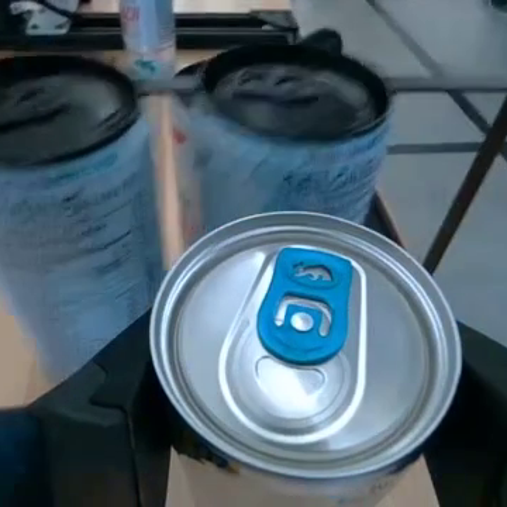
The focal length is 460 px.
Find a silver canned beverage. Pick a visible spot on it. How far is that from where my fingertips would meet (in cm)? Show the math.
Where the fingertips would meet: pixel (282, 332), depth ≈ 10.9 cm
Silver canned beverage: pixel (303, 338), depth ≈ 8.3 cm
Forward = object depth - fingertip depth = 8.3 - 10.9 = -2.6 cm
Right of the fingertips ≈ 0.1 cm
Down from the fingertips ≈ -0.3 cm
Straight-line distance = √(forward² + right² + down²) = √((-2.6)² + 0.1² + (-0.3)²) = 2.6 cm
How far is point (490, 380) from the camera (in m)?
0.07
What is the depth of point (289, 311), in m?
0.09
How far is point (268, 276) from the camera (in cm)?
9.3
